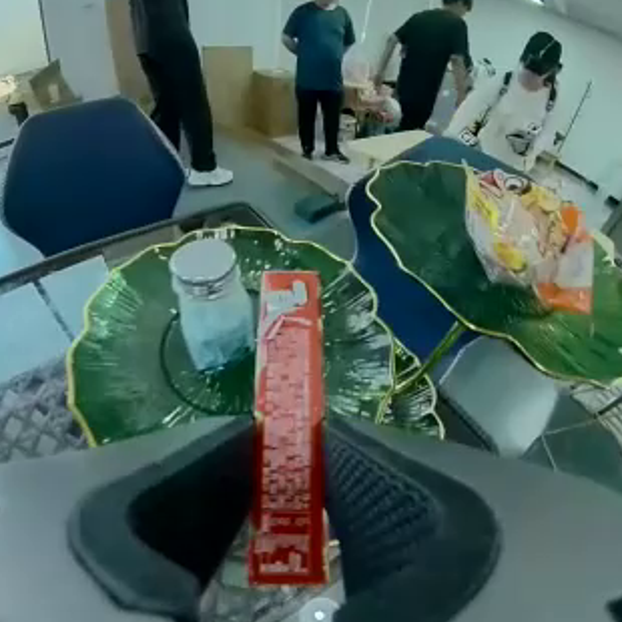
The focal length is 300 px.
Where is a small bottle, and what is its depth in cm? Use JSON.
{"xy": [219, 324], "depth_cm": 15.7}
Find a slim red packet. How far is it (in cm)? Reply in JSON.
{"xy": [285, 548], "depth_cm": 8.9}
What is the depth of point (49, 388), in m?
0.307
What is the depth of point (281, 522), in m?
0.095
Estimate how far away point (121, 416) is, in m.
0.145
